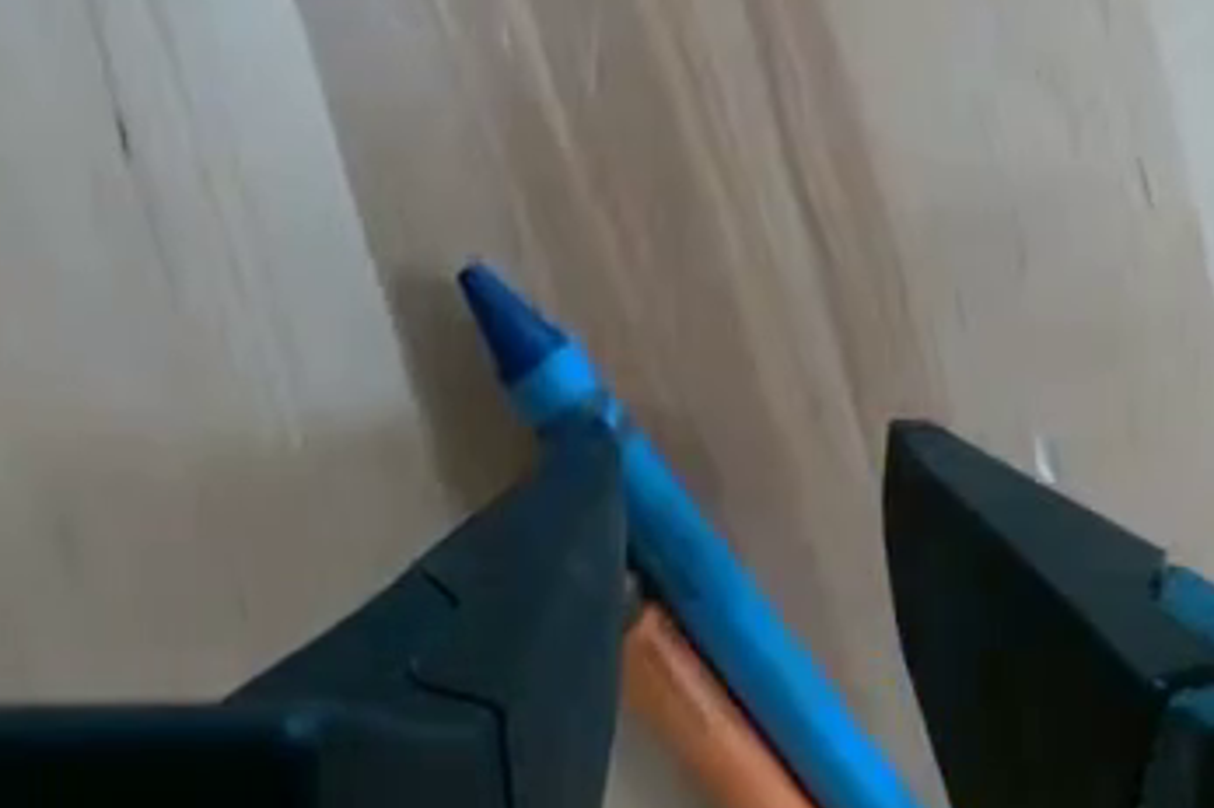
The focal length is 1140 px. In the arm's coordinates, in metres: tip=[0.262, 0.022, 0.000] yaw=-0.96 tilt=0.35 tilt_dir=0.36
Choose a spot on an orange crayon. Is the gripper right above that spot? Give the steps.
Orange crayon: at (729, 781)
Spot straight below the gripper: (753, 442)
Offset right in the image ≈ -0.002 m
Offset up in the image ≈ -0.035 m
Image right, in the arm's axes = (cos(yaw), sin(yaw)) = (cos(-0.96), sin(-0.96)) = (0.574, -0.819)
Image up, in the arm's axes = (-sin(yaw), cos(yaw)) = (0.819, 0.574)
Move = offset right · image right + offset up · image up = -0.002 · (0.574, -0.819) + (-0.035) · (0.819, 0.574) = (-0.030, -0.018) m
New position = tip + move = (0.262, 0.022) + (-0.030, -0.018) = (0.232, 0.004) m
Distance to move = √((-0.030)² + (-0.018)²) = 0.035 m
Lined up (within 0.02 m)? 0.035 ≥ 0.02, so no
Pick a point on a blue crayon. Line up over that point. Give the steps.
Blue crayon: at (680, 557)
Spot straight below the gripper: (753, 442)
Offset right in the image ≈ -0.008 m
Offset up in the image ≈ -0.010 m
Image right, in the arm's axes = (cos(yaw), sin(yaw)) = (cos(-0.96), sin(-0.96)) = (0.574, -0.819)
Image up, in the arm's axes = (-sin(yaw), cos(yaw)) = (0.819, 0.574)
Move = offset right · image right + offset up · image up = -0.008 · (0.574, -0.819) + (-0.010) · (0.819, 0.574) = (-0.013, 0.001) m
New position = tip + move = (0.262, 0.022) + (-0.013, 0.001) = (0.249, 0.023) m
Distance to move = √((-0.013)² + 0.001²) = 0.013 m
Lined up before the move (within 0.02 m)? 0.013 < 0.02, so yes
